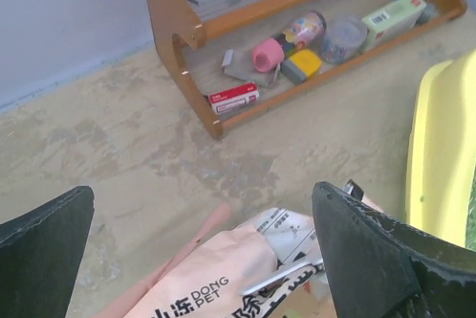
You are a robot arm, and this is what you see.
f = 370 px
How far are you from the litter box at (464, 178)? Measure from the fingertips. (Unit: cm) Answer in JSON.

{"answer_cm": 30.8}

